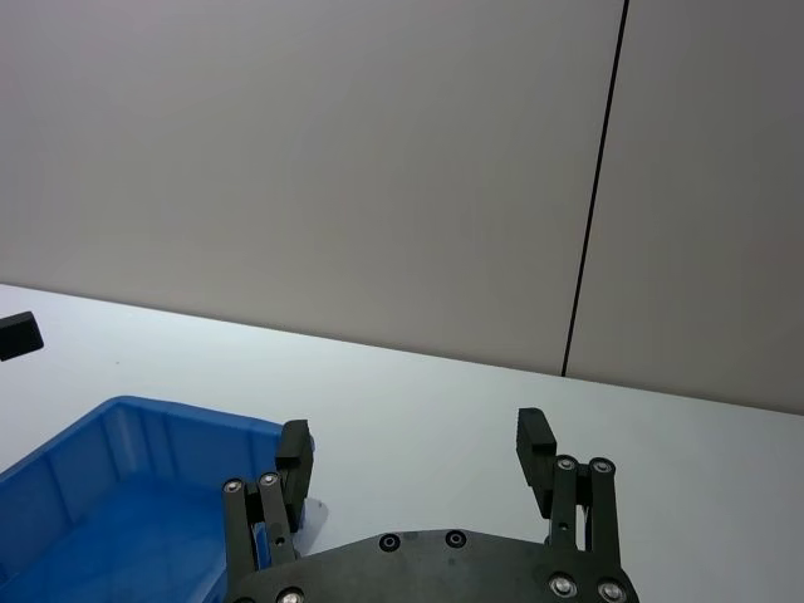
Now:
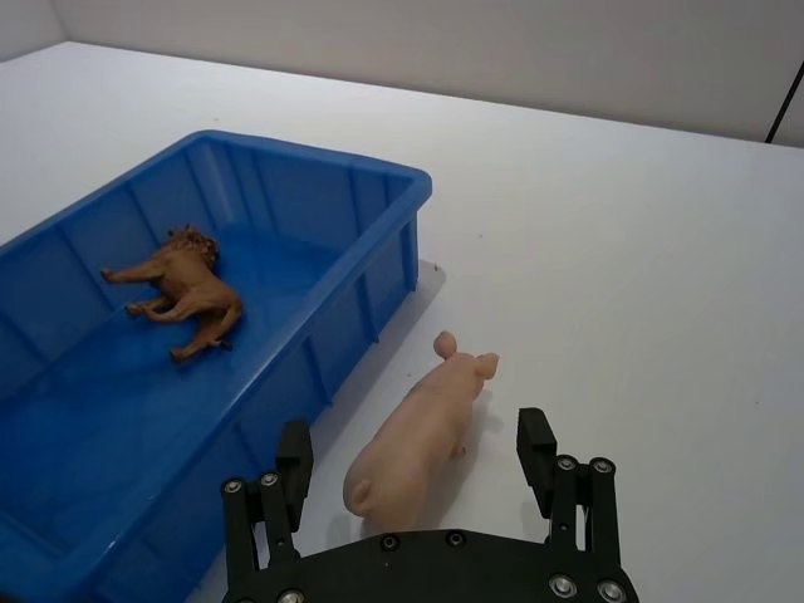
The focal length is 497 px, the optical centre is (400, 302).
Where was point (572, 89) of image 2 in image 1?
[423, 336]
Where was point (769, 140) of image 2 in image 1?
[563, 373]
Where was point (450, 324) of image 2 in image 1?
hidden
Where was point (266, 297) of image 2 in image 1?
[169, 548]
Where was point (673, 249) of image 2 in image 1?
[503, 471]
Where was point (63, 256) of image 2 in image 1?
out of view
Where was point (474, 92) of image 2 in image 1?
[348, 336]
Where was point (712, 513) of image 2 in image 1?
out of view
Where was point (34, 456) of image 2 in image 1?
out of view
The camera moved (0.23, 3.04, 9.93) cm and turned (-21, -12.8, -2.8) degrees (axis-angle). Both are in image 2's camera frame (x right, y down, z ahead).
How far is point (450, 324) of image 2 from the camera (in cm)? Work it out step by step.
In image 1: hidden, so can't triangulate
Depth ≈ 29.0 cm
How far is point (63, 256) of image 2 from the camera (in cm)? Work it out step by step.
In image 1: out of view, so can't triangulate
Depth ≈ 27.0 cm
